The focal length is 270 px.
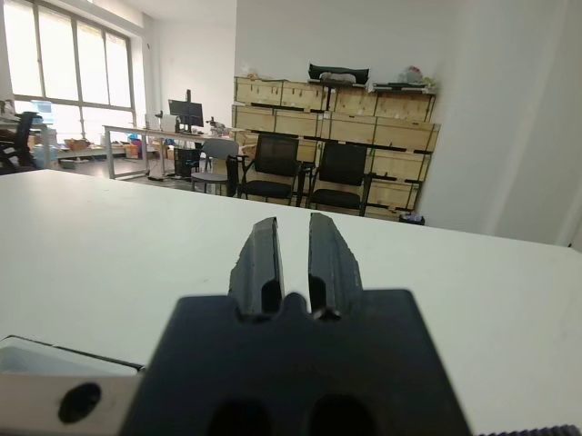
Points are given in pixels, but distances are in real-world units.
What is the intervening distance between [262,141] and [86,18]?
3.642 m

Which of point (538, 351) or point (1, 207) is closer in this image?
point (538, 351)

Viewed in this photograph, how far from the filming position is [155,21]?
4.086 meters

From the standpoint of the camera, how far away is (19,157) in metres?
2.209

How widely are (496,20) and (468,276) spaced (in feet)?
9.106

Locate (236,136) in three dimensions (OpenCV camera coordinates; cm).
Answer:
(-74.3, -112.2, 313.6)

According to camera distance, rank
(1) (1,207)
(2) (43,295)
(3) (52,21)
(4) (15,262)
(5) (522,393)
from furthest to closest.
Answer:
(3) (52,21) > (1) (1,207) > (4) (15,262) > (2) (43,295) > (5) (522,393)

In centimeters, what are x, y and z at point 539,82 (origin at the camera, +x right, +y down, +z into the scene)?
(187.8, -118.8, 206.0)

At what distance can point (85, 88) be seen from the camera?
13.129 feet

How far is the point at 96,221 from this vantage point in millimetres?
443

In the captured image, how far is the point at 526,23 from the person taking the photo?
78.82 inches

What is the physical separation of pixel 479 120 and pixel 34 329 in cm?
290.3

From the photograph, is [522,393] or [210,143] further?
[210,143]

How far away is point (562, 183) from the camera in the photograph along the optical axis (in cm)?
215.6

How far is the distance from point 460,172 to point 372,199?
81.2 cm

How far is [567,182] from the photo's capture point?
84.28 inches

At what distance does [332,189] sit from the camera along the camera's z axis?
2.836 metres

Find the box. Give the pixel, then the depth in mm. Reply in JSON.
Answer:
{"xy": [55, 361], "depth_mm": 166}
